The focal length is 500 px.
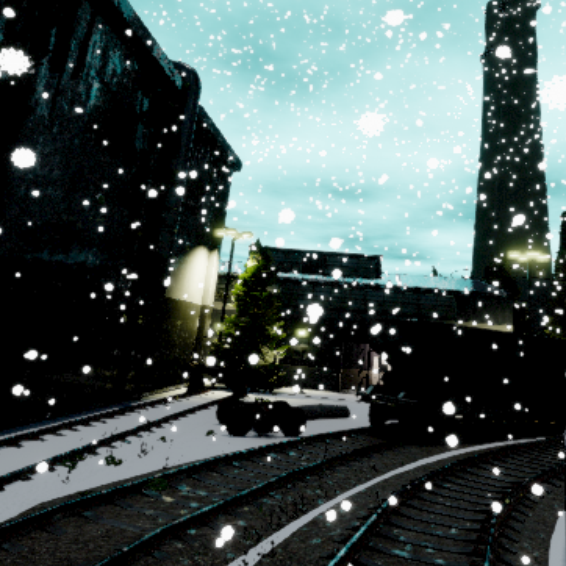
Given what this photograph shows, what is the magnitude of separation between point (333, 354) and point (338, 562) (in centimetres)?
2898

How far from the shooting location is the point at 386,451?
17.0 meters

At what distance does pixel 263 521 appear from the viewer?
10.3m

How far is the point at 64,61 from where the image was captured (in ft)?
56.2

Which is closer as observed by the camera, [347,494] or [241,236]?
[347,494]

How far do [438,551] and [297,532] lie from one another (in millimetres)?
2553

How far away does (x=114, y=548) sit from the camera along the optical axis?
8713mm

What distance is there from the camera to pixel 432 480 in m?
13.2

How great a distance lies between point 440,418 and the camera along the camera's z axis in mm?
19403

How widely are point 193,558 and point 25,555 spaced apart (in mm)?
2334

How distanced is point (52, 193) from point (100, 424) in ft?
26.6

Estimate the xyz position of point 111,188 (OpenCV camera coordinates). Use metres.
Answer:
(-7.20, -4.21, 22.26)

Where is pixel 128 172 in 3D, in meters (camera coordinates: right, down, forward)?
(-6.88, -5.17, 23.46)

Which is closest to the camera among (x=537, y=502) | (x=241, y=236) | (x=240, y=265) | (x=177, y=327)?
(x=537, y=502)

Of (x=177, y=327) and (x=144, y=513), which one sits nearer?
(x=144, y=513)

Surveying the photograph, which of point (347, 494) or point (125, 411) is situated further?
point (125, 411)

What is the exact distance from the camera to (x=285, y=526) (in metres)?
10.3

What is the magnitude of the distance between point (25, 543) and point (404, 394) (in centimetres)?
1291

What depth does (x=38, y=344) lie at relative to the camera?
756 inches

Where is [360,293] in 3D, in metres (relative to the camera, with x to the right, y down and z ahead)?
(5.89, 0.59, 37.04)

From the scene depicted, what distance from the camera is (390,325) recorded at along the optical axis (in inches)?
792

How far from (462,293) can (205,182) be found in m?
19.7

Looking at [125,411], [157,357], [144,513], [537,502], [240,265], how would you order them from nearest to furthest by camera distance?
1. [144,513]
2. [537,502]
3. [125,411]
4. [157,357]
5. [240,265]
